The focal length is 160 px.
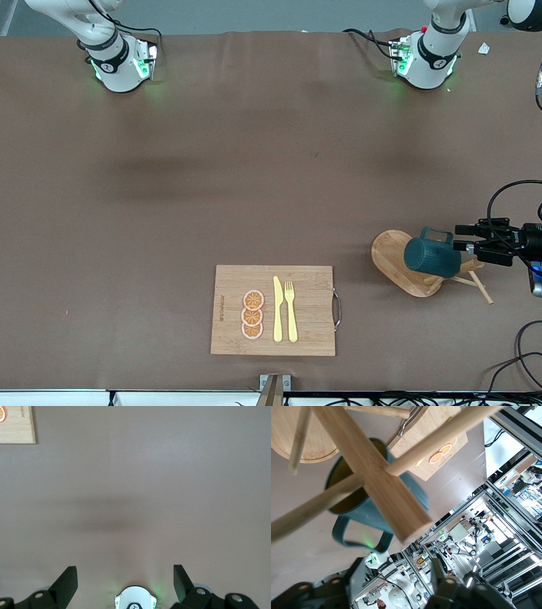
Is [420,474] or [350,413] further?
[420,474]

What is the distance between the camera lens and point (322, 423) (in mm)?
131

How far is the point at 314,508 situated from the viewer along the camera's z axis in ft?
0.291

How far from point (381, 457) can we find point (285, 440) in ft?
0.871

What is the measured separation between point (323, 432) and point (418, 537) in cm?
30.9

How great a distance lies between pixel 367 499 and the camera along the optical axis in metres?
0.120

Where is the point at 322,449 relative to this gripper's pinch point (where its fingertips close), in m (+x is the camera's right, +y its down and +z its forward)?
(-0.162, -0.183, 0.166)

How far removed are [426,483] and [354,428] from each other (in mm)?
686

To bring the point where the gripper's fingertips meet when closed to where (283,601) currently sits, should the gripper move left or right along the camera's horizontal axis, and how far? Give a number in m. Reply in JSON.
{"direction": "left", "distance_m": 0.060}

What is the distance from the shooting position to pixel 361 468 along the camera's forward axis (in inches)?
4.26

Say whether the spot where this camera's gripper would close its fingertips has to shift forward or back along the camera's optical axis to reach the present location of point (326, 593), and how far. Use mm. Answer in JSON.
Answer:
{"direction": "back", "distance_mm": 58}

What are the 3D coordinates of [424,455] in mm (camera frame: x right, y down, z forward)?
(9, -31, 93)

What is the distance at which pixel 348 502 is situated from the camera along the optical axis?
12.6 cm

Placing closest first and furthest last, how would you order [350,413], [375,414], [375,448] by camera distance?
1. [375,448]
2. [350,413]
3. [375,414]

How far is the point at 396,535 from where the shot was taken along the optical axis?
0.316ft

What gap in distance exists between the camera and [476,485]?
1481 mm

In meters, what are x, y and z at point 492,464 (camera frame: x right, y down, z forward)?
(0.649, -0.345, 1.254)

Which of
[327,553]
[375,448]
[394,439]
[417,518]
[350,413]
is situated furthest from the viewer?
[327,553]

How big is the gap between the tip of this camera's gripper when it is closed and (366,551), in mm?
988

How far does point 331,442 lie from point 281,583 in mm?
737

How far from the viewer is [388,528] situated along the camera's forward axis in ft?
0.559

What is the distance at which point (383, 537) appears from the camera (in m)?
0.219

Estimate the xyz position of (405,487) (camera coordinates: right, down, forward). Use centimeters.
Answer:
(-0.2, -1.3, 10.3)

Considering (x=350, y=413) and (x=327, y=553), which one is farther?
(x=327, y=553)

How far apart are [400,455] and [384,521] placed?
36.5 cm

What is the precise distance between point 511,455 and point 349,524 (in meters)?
1.444

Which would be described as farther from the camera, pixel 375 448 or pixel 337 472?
pixel 337 472
